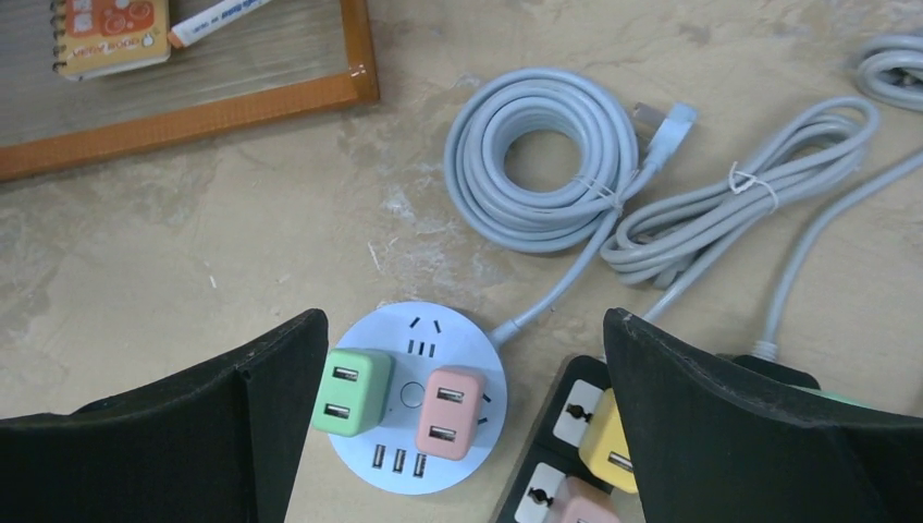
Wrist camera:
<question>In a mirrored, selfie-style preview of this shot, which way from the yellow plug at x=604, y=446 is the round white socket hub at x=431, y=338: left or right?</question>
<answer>Right</answer>
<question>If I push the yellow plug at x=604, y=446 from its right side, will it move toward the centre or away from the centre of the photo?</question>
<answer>Toward the centre</answer>
